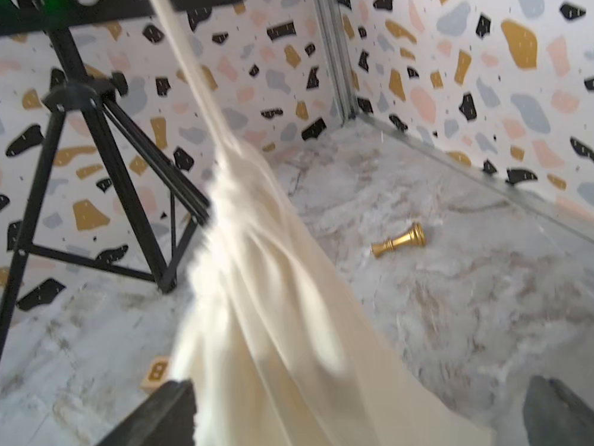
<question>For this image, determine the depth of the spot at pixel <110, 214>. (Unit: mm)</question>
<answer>The camera is 680 millimetres from the spot at pixel <110, 214>.</answer>
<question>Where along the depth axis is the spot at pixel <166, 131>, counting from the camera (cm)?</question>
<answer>Estimated at 66.4 centimetres.</answer>
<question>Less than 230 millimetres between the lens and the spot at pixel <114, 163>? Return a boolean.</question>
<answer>false</answer>
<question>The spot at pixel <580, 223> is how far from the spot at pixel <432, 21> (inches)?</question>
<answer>It comes to 12.3 inches.</answer>
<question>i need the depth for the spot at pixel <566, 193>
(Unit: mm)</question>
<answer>I'd say 459 millimetres.</answer>
